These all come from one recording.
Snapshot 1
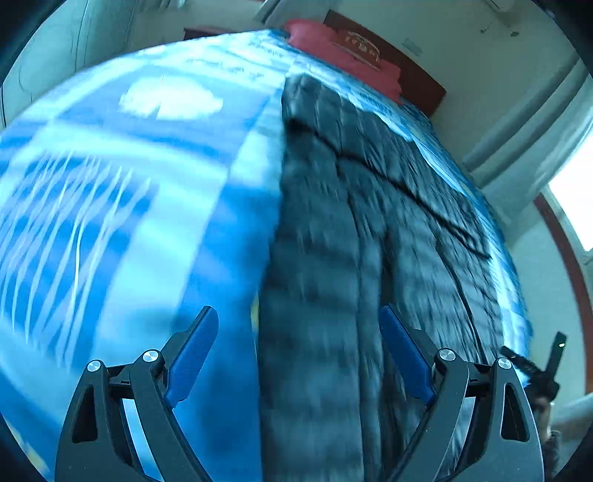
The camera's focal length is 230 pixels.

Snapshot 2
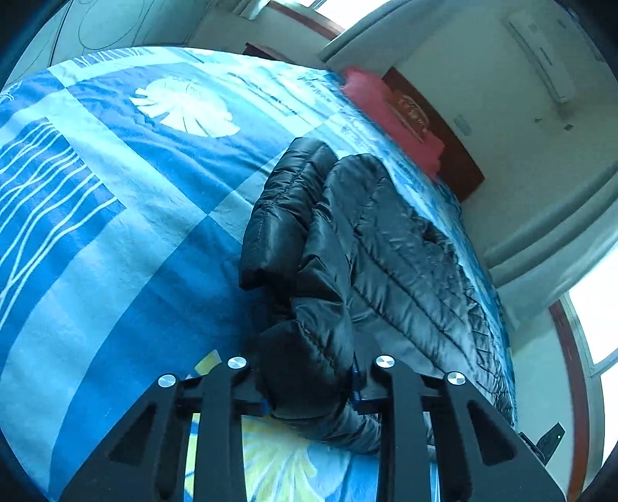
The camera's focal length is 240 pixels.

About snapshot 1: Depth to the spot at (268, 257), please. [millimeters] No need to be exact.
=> 176
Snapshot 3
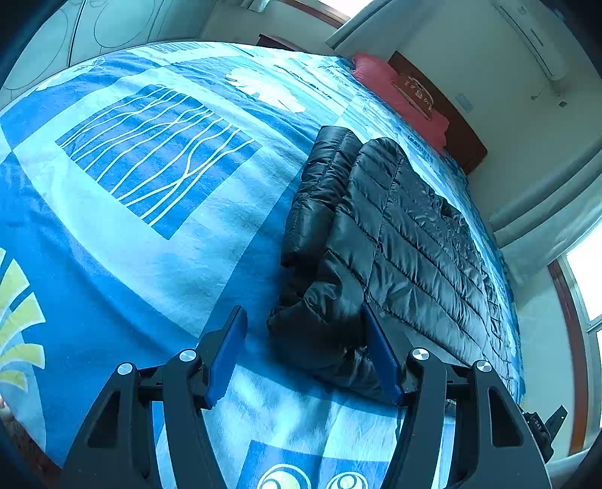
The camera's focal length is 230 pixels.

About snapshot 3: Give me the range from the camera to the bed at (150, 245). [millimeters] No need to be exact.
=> 112
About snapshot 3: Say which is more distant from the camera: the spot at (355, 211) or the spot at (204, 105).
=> spot at (204, 105)
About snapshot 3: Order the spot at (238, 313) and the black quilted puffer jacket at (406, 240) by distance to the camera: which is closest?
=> spot at (238, 313)
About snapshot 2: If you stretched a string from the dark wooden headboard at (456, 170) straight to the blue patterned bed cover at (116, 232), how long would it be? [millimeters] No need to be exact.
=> 2044
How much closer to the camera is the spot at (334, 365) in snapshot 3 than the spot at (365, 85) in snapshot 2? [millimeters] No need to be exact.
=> 1016
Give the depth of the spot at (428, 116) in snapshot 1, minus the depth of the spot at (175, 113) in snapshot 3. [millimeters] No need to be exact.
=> 1319
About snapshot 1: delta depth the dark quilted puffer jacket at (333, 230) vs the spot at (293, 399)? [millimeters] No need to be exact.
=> 78
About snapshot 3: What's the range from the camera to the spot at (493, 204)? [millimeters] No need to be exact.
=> 1161
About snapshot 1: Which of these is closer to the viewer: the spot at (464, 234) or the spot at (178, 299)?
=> spot at (178, 299)
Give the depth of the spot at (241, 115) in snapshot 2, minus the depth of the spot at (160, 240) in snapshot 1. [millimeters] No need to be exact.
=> 136
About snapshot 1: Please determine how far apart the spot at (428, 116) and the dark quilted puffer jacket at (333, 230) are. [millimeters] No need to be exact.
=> 2038
